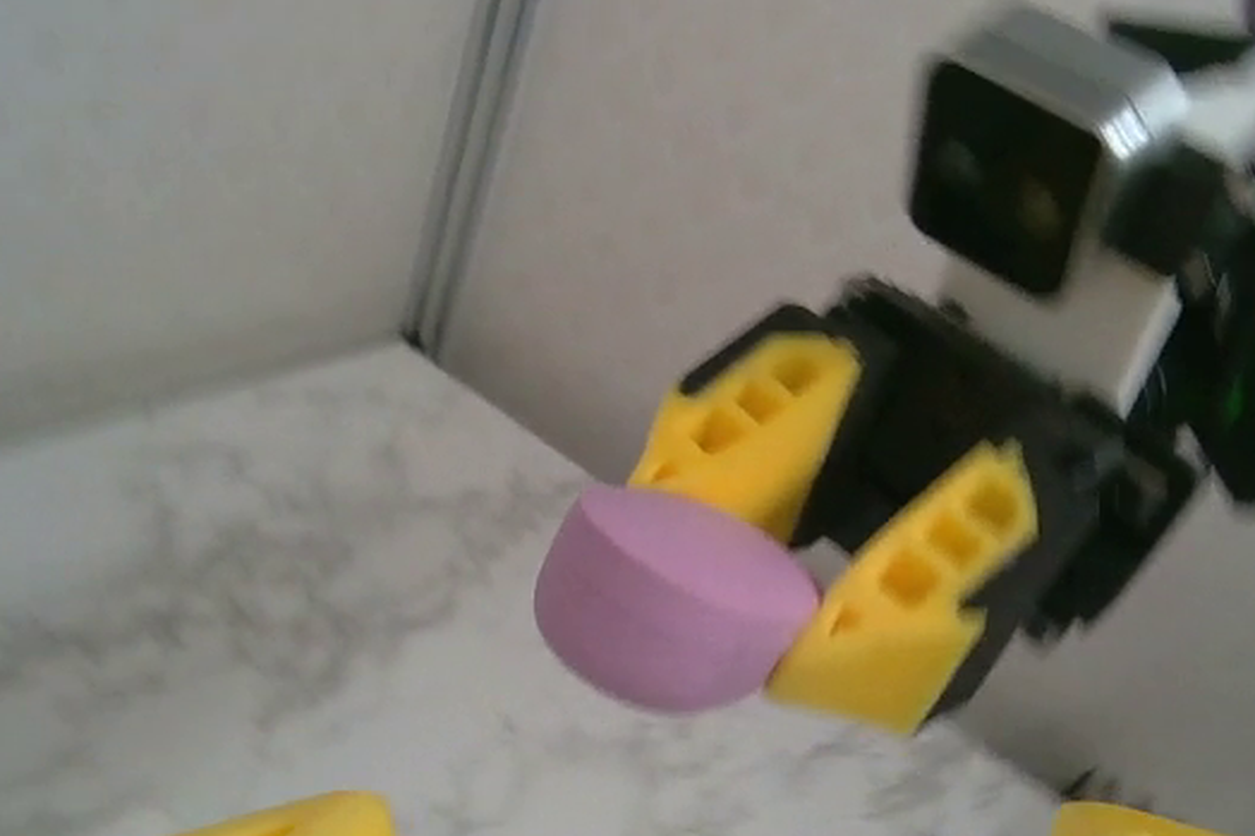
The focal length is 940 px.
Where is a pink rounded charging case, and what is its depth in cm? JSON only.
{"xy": [671, 602], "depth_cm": 14.2}
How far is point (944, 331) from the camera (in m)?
0.212
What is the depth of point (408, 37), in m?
0.689
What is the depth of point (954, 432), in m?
0.219
